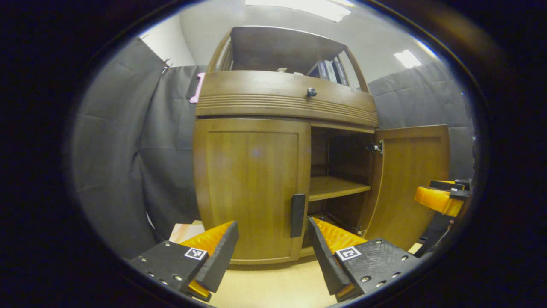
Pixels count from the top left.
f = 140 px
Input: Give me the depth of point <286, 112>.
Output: 32.6 cm, roughly.
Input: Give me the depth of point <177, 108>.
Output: 75.4 cm, roughly.
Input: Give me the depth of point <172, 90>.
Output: 73.5 cm, roughly.
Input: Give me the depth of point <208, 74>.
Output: 29.0 cm, roughly.
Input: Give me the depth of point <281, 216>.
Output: 33.3 cm, roughly.
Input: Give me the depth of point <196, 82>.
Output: 83.9 cm, roughly.
